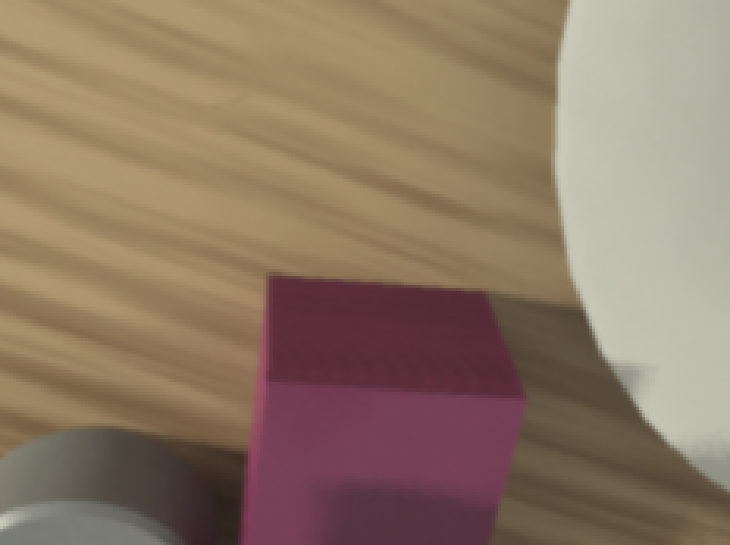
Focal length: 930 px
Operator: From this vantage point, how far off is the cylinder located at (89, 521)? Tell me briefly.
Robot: That's 14.9 cm.
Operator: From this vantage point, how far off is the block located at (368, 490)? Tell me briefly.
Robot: That's 13.9 cm.
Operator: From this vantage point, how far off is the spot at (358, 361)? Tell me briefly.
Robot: That's 13.4 cm.
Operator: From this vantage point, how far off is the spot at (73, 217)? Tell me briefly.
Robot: That's 14.4 cm.
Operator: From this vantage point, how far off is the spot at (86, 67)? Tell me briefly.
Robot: That's 13.2 cm.
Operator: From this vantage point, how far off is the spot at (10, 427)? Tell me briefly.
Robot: That's 16.3 cm.
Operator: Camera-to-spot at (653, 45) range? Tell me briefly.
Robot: About 12.5 cm from the camera.
